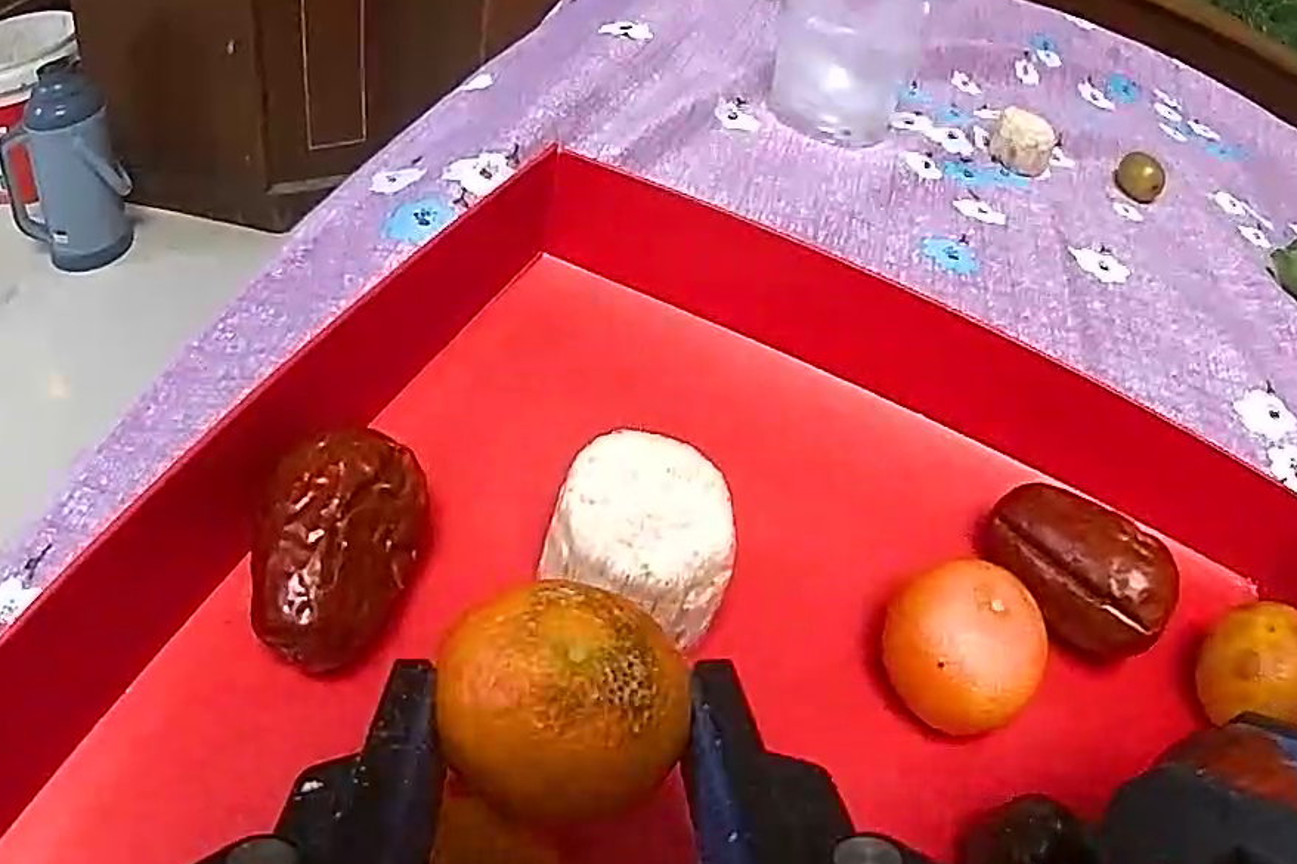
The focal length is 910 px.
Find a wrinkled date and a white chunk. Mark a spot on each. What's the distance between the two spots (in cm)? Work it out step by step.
Wrinkled date: at (341, 536), depth ≈ 14.5 cm
White chunk: at (644, 502), depth ≈ 15.1 cm
Gap in the image plane ≈ 5.0 cm
Depth gap = 15.1 - 14.5 = 0.6 cm
Straight-line distance = √(gap in the image plane² + depth gap²) = √(5.0² + 0.6²) = 5.0 cm
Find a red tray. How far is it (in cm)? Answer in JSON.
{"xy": [127, 730], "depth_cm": 13.6}
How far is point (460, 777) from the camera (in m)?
0.11
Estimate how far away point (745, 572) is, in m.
0.18
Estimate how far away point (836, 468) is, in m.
0.21
